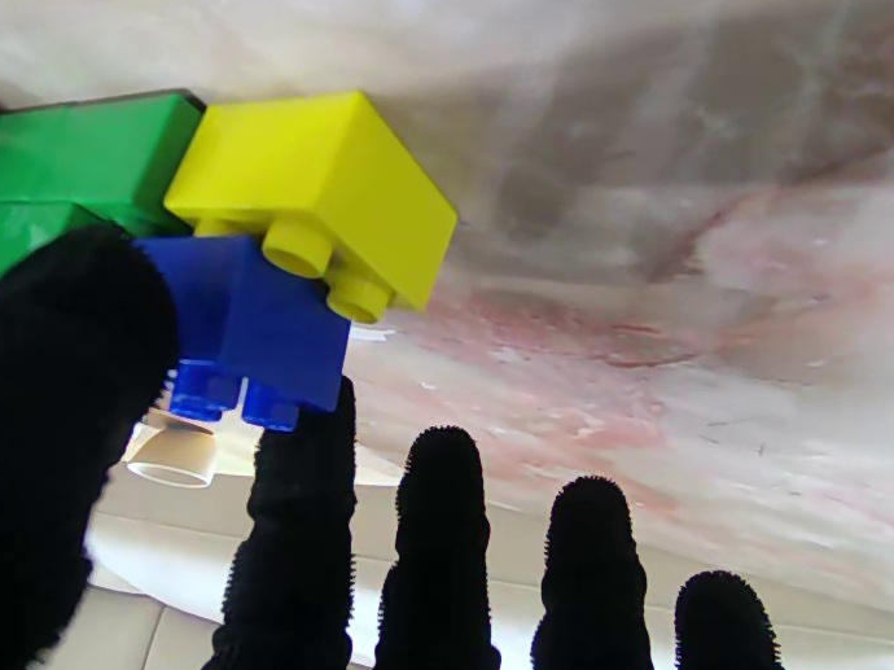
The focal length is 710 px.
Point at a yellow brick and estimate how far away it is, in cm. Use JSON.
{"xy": [316, 191], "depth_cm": 9.7}
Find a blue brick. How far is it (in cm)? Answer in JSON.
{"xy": [245, 314], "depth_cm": 10.1}
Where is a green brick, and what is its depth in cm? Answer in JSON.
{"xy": [77, 152], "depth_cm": 12.4}
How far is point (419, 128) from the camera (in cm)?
10.7
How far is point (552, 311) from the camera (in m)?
0.16
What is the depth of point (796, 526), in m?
0.28
